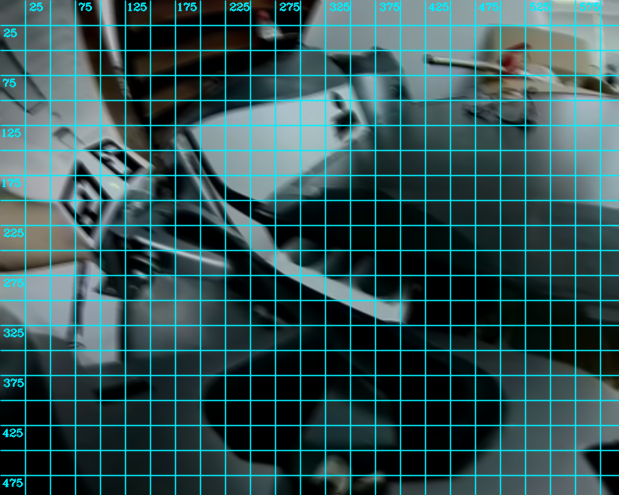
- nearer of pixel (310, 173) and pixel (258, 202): Pixel (310, 173).
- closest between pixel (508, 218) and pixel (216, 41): Pixel (508, 218).
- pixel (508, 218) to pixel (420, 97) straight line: 152.7 cm.
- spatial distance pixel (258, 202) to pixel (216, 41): 125.9 cm.
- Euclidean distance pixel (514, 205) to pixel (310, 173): 24.4 cm.
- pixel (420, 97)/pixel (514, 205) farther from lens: Pixel (420, 97).
